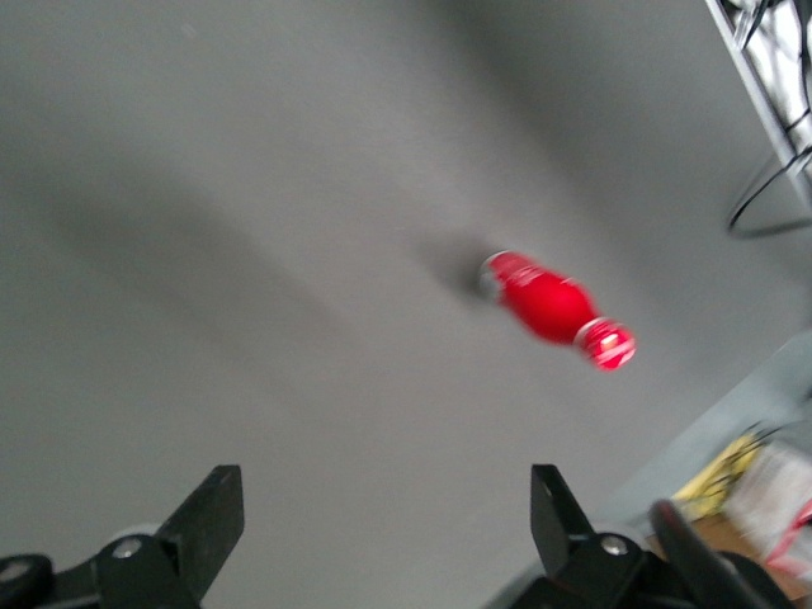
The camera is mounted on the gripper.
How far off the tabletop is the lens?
43.0 cm
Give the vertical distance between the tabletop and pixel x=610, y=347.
17.7 cm
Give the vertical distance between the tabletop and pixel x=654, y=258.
0.0 cm
